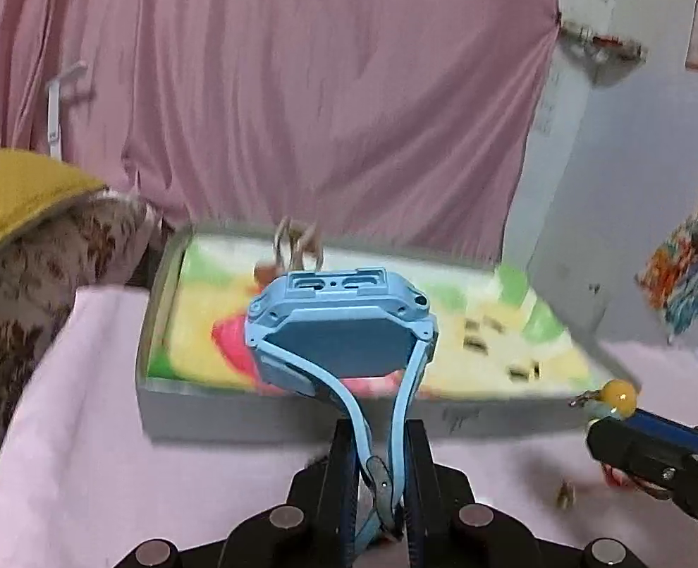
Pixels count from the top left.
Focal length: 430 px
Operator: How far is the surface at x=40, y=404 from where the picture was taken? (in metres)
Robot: 0.180
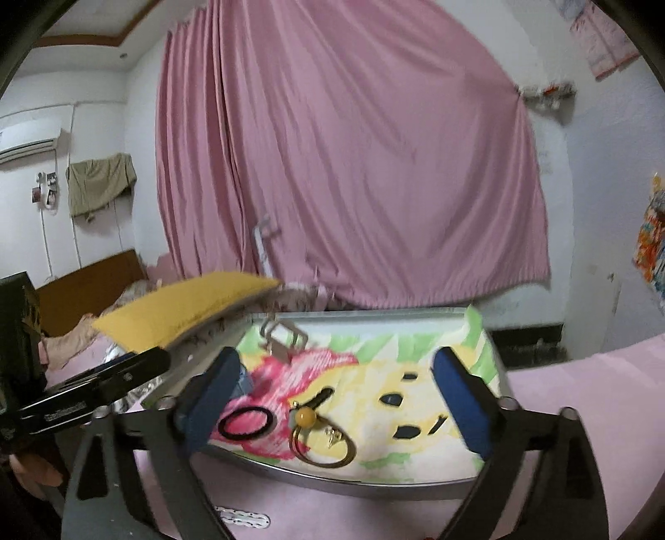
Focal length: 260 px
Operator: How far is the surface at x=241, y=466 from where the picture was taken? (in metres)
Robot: 0.156
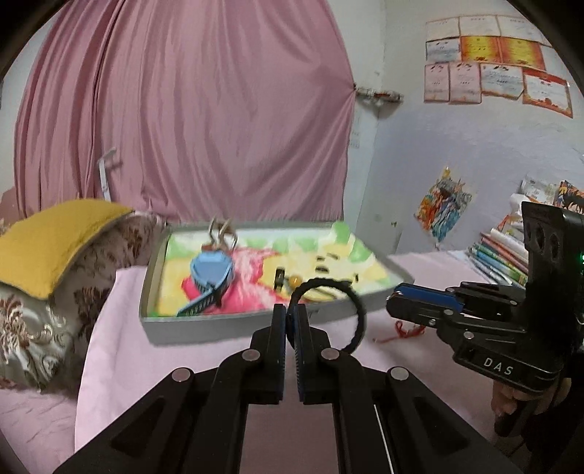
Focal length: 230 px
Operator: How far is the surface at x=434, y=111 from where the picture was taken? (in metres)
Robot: 0.866
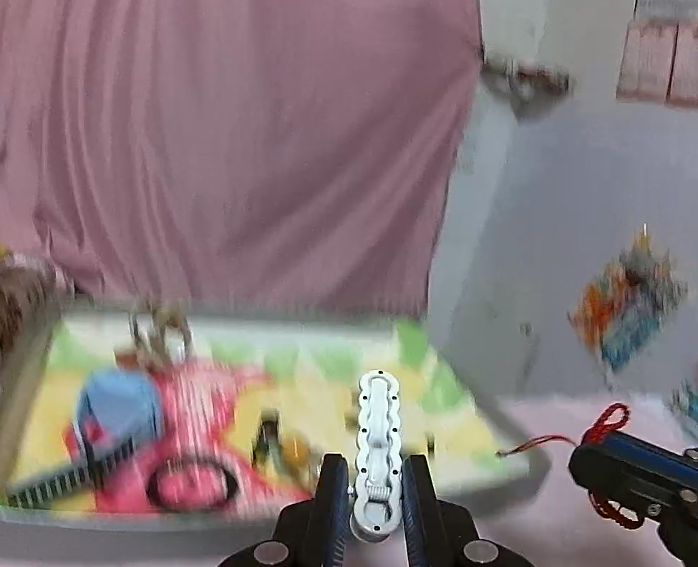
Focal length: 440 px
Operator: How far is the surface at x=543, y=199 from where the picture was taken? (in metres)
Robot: 1.347
